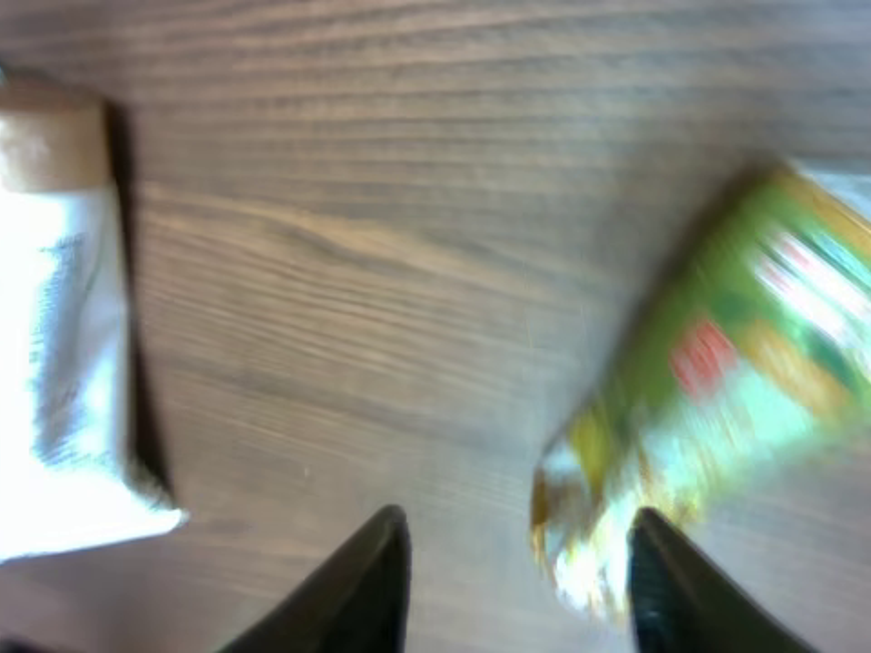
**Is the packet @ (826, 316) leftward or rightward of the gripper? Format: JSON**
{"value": "right"}

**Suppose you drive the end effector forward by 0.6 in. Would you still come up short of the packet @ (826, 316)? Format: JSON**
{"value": true}

